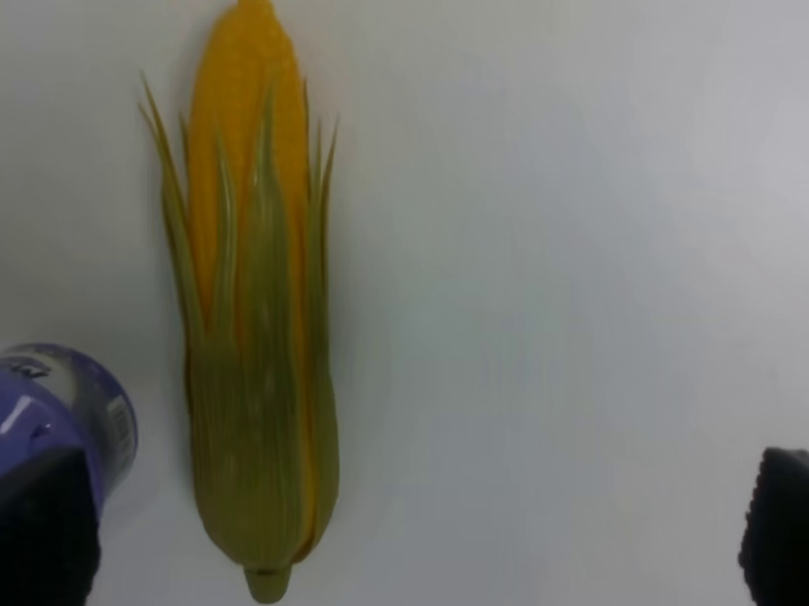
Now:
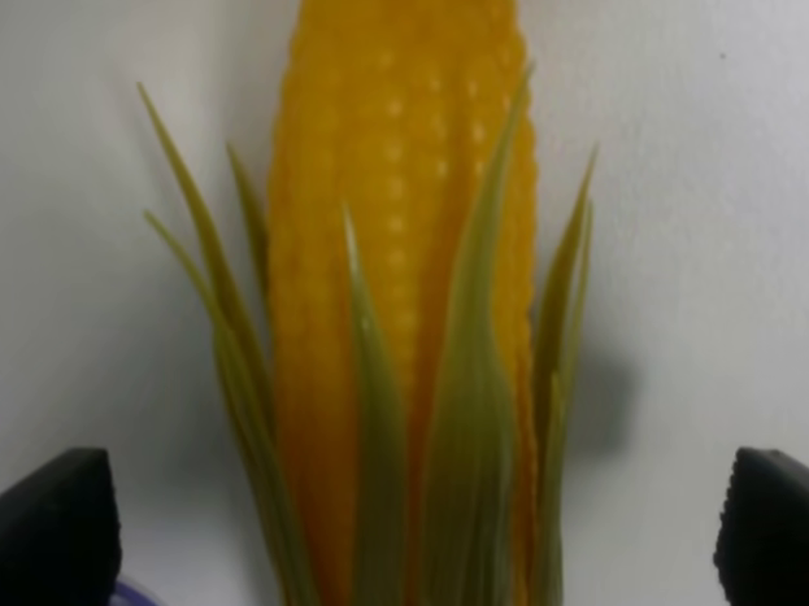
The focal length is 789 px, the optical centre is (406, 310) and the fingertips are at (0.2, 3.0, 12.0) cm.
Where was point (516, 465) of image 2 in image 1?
[292, 251]
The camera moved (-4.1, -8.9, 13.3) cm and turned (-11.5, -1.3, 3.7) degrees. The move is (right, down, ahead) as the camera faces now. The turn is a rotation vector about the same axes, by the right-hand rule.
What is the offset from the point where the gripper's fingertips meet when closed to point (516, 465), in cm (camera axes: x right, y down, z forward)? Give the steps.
Match in image 1: (292, 251)
Lens distortion: small
Corrected for the turn = (292, 251) rotated by (11.5, 1.3, -3.7) degrees = (298, 95)
Disparity in y = 95 - 465 = -370 px
Pixels from centre = 95 - 310 = -215 px
Depth = (focal length · move down - pixels from centre · move ahead) / disparity = (789 · (-8.9) - (-215) · 13.3) / (-370) = (-7022.1 - (-2859.5)) / (-370) = -4162.6 / (-370) = 11.3 cm
Right of the camera = (x - centre x) · depth / focal length = (516 - 406) · 11.3 / 789 = 1.6 cm
Down from the camera = (y - centre y) · depth / focal length = (465 - 310) · 11.3 / 789 = 2.2 cm
Offset = (right, down, depth) - fingertips = (1.6, 2.2, 11.3) - (0.2, 3.0, 12.0) = (1.4, -0.8, -0.7) cm
Would the fingertips close on that exact spot? maybe
